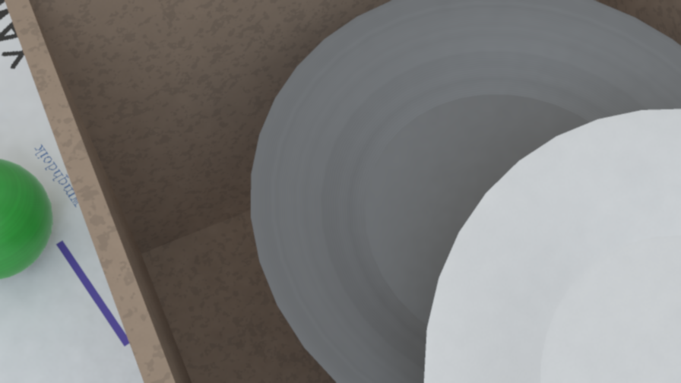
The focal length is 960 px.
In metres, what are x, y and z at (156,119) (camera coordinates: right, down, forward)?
(-0.087, -0.034, 0.452)

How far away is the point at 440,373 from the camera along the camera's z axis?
0.299m

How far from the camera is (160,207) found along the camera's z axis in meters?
0.512

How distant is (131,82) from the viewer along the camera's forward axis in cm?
42.5

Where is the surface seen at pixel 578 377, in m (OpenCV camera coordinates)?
(0.079, 0.062, 0.319)

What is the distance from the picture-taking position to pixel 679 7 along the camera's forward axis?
46.7cm

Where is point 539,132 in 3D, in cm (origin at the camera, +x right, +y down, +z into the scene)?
(8.3, -2.5, 40.1)

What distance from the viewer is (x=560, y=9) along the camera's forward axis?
412mm

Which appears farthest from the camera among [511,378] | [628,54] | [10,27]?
[10,27]

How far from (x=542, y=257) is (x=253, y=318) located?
0.230 m

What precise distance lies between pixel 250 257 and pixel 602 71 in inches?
8.89

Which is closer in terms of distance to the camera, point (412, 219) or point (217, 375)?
point (412, 219)

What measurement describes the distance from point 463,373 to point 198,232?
27.5 cm

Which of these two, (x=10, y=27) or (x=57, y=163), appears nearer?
(x=57, y=163)

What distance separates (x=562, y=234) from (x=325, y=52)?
0.125 meters

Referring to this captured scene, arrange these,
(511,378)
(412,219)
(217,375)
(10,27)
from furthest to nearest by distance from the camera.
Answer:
(10,27)
(217,375)
(412,219)
(511,378)

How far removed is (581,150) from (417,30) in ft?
0.345

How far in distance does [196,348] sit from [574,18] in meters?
0.257

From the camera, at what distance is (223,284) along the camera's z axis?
0.530 meters

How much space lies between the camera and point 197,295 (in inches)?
20.74

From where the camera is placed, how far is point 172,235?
1.772ft

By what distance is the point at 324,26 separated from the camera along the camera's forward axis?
0.451 metres
